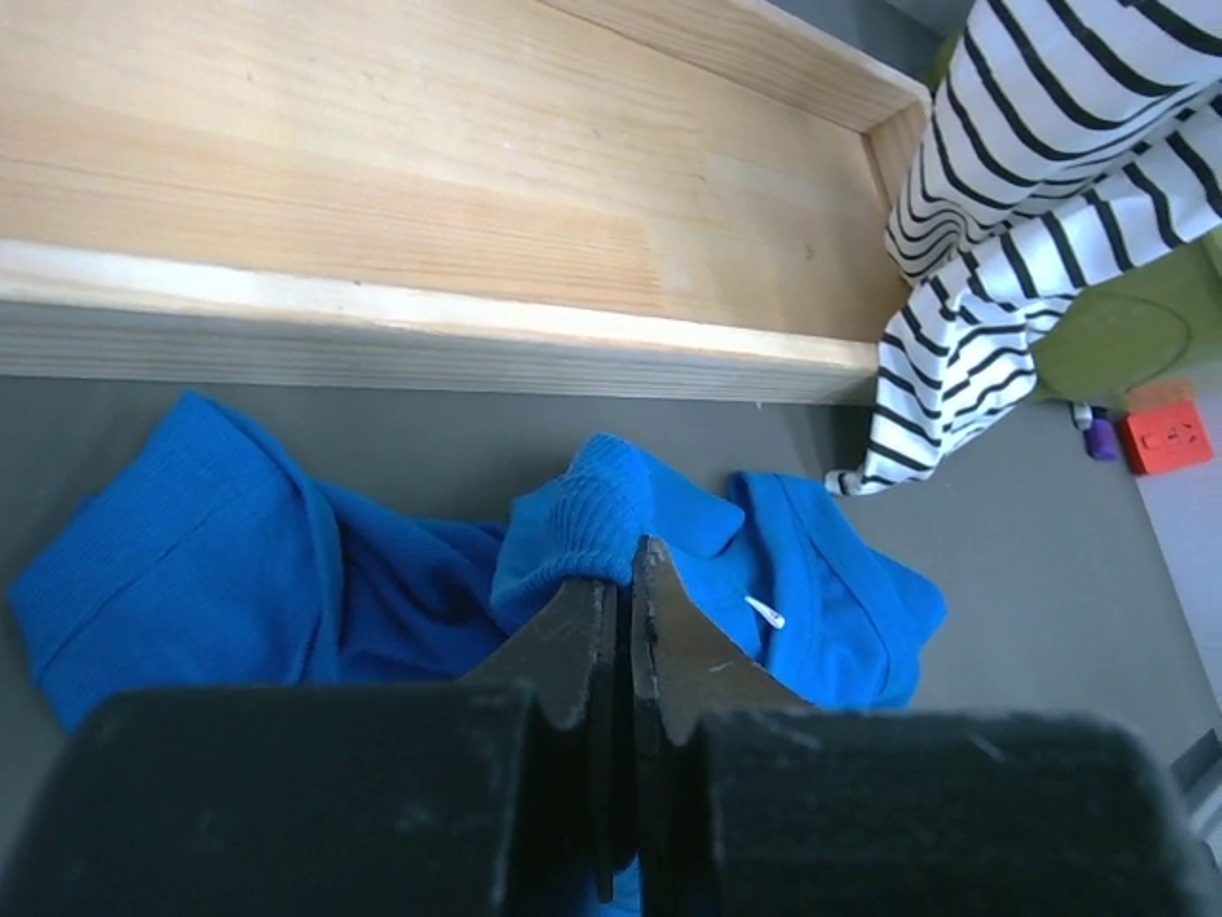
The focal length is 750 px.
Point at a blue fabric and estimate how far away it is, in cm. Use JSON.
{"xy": [218, 568], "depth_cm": 20.1}
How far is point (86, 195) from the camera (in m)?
0.236
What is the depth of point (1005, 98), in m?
0.330
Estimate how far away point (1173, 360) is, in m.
0.526
